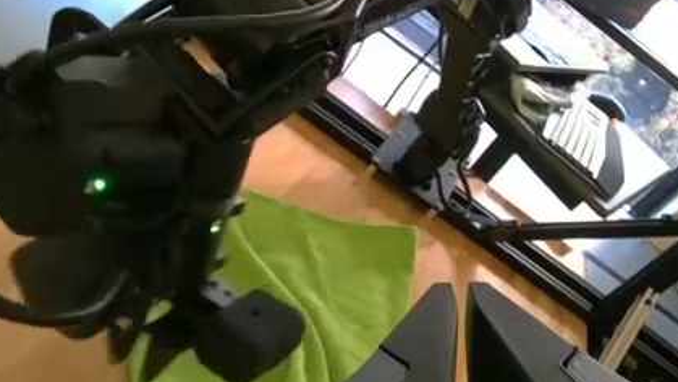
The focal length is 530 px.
Guess how far the spot at (303, 369) is from the lens. A rough figure will do.
=> Around 0.47 metres.
Roughly how far is the spot at (303, 369) from the spot at (641, 5) in the actual scene? A rough figure will do.
=> I'd say 1.20 metres.
which of the spot at (203, 318) and the spot at (403, 230) does the camera see from farther away
=> The spot at (403, 230) is farther.
Checking: how far is the spot at (661, 81) from my camera right now? A rough figure will do.
=> 3.05 metres from the camera.
How far away does the spot at (347, 33) sit from the point where this was shot? A rough figure will do.
=> Close to 0.27 metres.
